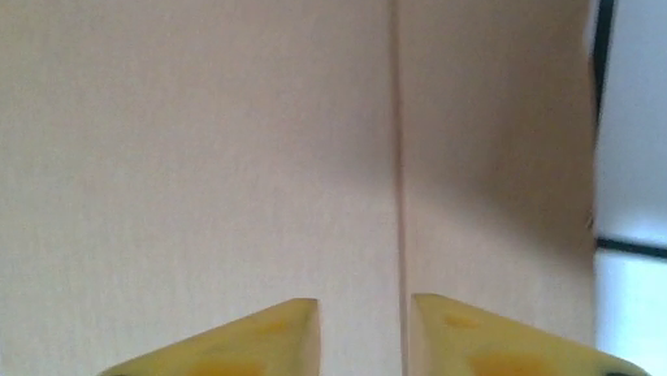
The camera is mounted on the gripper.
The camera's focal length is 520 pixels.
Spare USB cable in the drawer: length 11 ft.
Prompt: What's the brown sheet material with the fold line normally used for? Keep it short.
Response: Boxes and packaging

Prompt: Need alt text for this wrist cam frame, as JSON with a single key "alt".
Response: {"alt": "Blurry close-up of brown cardboard with a crease, two yellow gripper fingertips at the bottom edge and white tiles with dark gaps at right"}

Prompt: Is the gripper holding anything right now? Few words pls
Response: No, nothing held

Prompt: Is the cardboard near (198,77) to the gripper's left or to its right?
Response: Left.

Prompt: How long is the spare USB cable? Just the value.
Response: 11 ft

